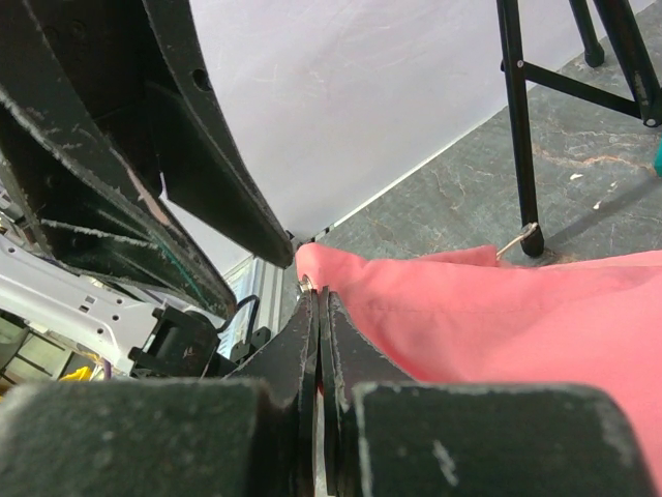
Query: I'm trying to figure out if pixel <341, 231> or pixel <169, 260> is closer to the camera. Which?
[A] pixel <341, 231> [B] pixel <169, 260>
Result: B
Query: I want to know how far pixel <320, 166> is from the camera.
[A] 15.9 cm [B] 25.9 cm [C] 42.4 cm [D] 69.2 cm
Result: D
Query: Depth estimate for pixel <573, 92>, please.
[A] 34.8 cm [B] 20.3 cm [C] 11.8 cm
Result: A
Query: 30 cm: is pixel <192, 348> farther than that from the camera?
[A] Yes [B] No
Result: A
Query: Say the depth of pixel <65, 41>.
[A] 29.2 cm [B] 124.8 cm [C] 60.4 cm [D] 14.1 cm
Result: D
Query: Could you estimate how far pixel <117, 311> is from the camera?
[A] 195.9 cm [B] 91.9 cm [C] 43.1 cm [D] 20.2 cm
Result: C
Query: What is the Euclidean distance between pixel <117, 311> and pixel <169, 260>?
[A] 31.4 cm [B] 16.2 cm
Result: A
